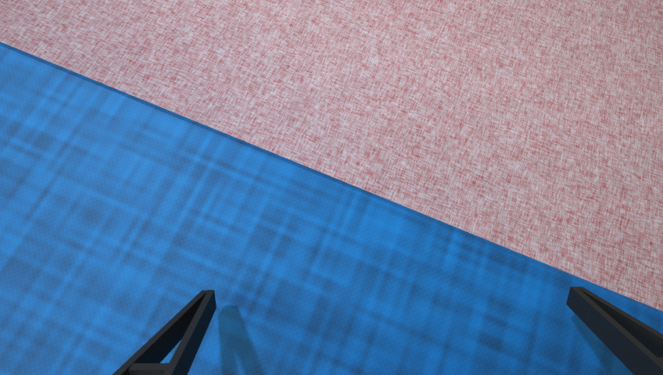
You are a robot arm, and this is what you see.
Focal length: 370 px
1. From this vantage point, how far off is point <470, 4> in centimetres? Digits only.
96.5
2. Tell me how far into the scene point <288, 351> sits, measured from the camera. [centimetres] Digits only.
10.4
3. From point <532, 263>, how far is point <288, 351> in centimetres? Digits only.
7.9
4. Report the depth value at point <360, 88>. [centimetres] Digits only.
87.3
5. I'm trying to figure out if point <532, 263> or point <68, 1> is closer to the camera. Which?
point <532, 263>
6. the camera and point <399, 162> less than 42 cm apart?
No
